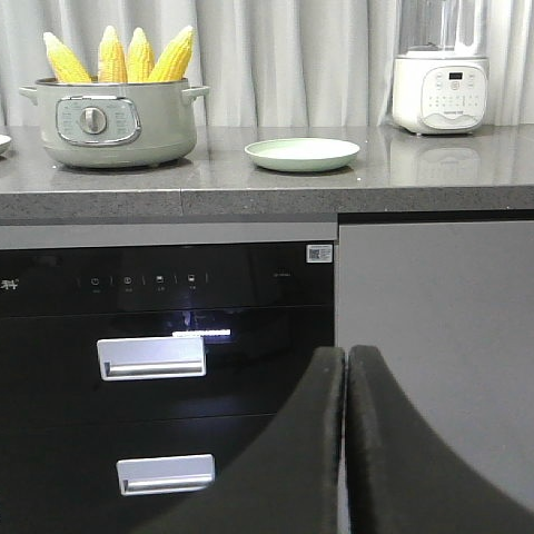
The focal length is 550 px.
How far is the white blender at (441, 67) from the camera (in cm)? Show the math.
True size ≈ 20.8 cm
Endpoints: (394, 67), (487, 67)
Size in pixels = 487 - 394 = 93 px
Depth = focal length * true size / size in pixels = 550 * 20.8 / 93 = 123.0 cm
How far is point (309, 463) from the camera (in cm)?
7.4
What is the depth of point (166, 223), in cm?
82.4
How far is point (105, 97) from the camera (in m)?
0.838
